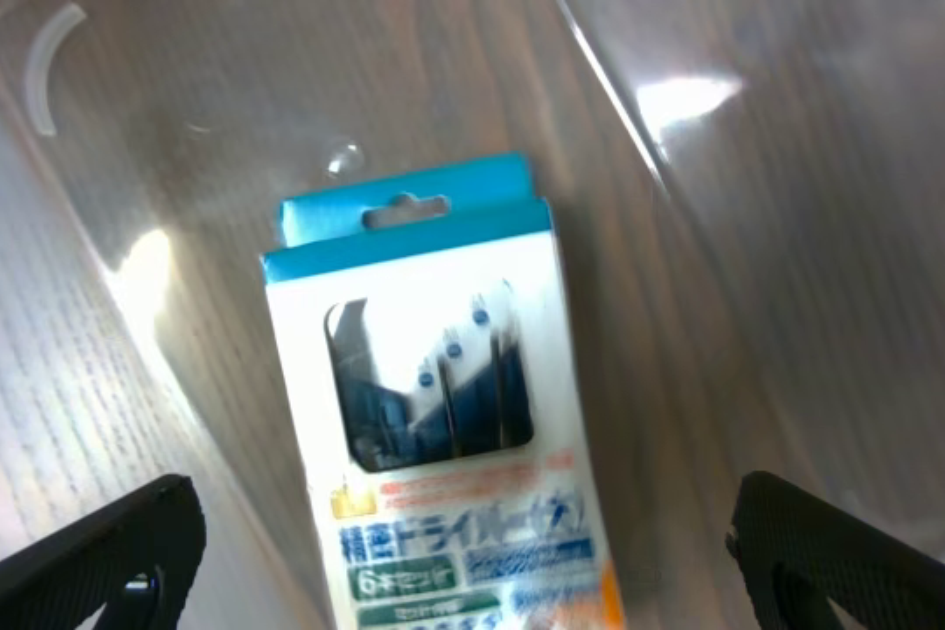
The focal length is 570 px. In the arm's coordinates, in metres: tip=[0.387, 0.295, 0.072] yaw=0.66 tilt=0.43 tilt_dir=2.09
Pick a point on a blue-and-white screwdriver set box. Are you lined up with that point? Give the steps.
Blue-and-white screwdriver set box: pixel (417, 303)
Spot straight below the gripper: (444, 447)
Gap right in the picture ≈ -0.007 m
Gap up in the picture ≈ 0.036 m
Picture right, in the arm's axes = (cos(yaw), sin(yaw)) = (cos(0.66), sin(0.66)) = (0.790, 0.613)
Picture up, in the arm's axes = (-sin(yaw), cos(yaw)) = (-0.613, 0.790)
Move = gap right × picture right + gap up × picture up = -0.007 × (0.790, 0.613) + 0.036 × (-0.613, 0.790) = (-0.028, 0.024) m
New position = tip + move = (0.387, 0.295) + (-0.028, 0.024) = (0.359, 0.319) m
Distance to move = √((-0.028)² + 0.024²) = 0.037 m
Lined up (within 0.02 m)? 0.037 ≥ 0.02, so no
